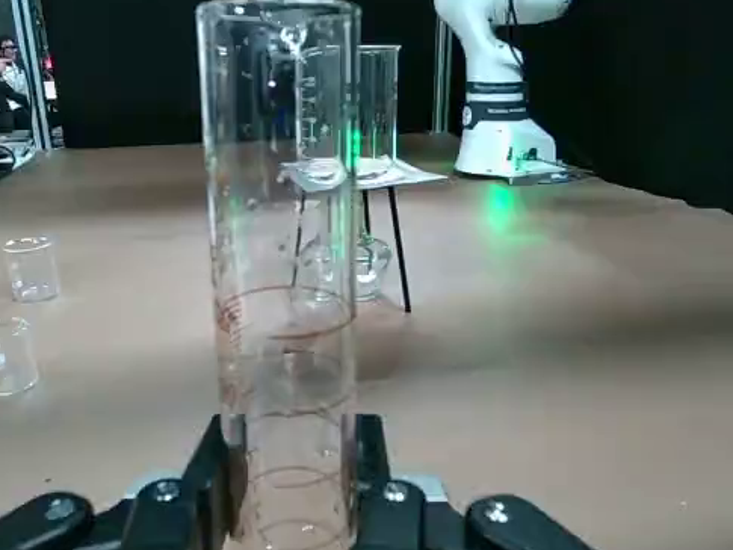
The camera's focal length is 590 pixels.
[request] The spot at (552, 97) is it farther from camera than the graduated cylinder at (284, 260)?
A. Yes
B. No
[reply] A. Yes
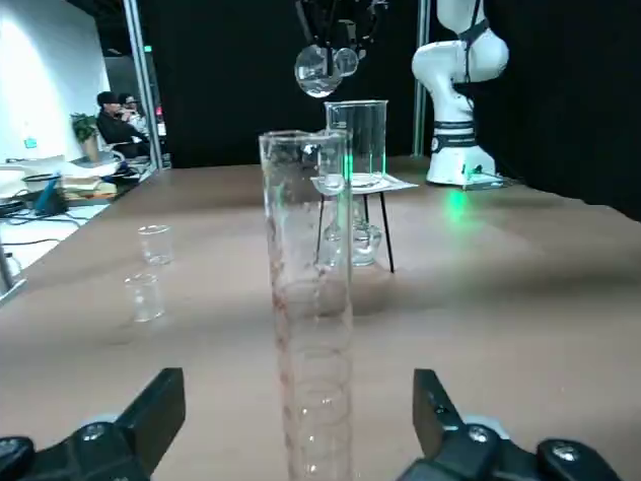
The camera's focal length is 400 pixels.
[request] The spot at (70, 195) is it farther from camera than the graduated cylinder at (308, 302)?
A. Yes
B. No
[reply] A. Yes
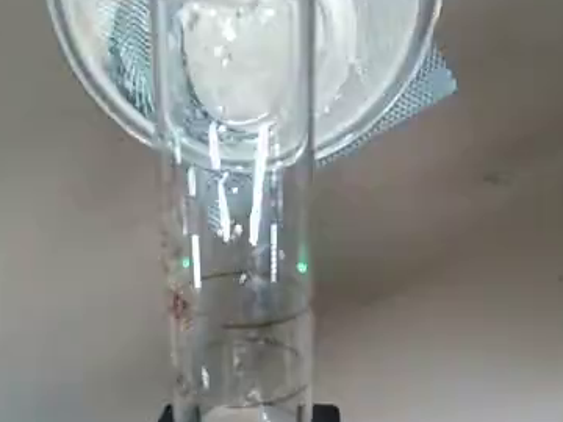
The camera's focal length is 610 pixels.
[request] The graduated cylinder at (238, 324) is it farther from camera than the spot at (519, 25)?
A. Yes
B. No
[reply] B. No
